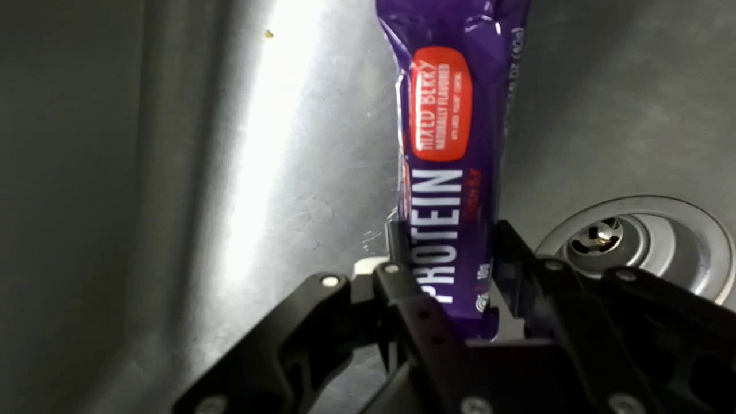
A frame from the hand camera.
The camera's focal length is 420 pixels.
I'd like to know the distance between the spot at pixel [598, 133] and the spot at pixel [181, 53]. I need it in inches.
8.1
What distance separates the spot at pixel [300, 279] from the camera? I need it in inches.
10.6
Which is the more distant of the spot at pixel [230, 74] and the spot at pixel [404, 108]?
spot at pixel [230, 74]
Need the farther of the spot at pixel [175, 214] and the spot at pixel [181, 53] from the camera.
spot at pixel [175, 214]
What is the true 3D distance from the spot at pixel [300, 279] to the spot at pixel [80, 318]? I need it in inches.
4.6
